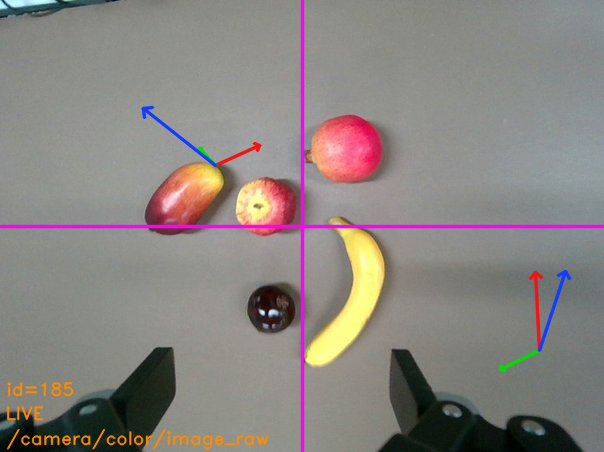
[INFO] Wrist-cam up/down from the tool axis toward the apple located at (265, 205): Up
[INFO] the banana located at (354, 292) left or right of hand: Right
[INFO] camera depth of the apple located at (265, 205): 41.0 centimeters
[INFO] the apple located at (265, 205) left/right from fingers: 3.4 centimeters to the left
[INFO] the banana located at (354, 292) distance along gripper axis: 26.4 centimeters
